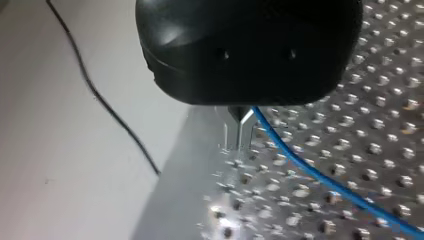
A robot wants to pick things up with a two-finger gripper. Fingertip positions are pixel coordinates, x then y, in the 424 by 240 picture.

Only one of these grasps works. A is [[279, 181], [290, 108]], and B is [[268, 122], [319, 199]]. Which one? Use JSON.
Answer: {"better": "B", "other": "slips"}

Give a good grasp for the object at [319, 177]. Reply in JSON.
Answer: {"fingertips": [[253, 124], [337, 197]]}

